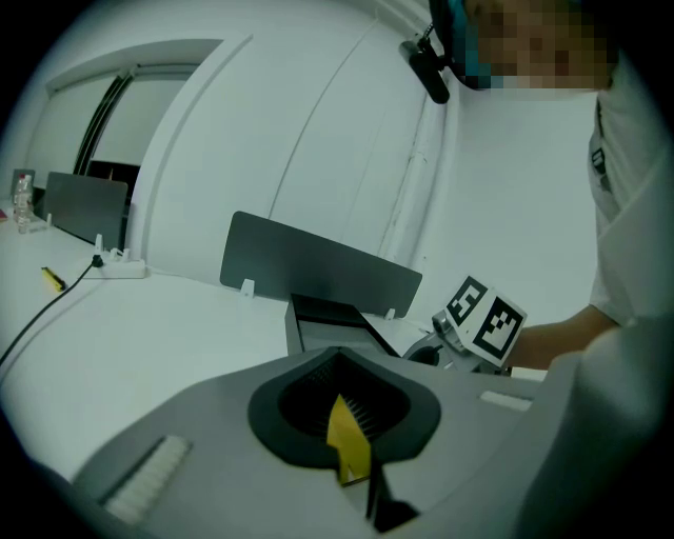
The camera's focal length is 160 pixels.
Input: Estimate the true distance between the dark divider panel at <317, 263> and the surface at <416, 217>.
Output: 610 millimetres
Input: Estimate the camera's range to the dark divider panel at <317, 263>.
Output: 530 millimetres
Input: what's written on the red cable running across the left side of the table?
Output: the cable is black, not red
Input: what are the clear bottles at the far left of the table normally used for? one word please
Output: drinking
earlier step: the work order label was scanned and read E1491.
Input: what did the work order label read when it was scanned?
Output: the work order label read E1491.
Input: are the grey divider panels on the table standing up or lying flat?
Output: the grey divider panels are standing upright.
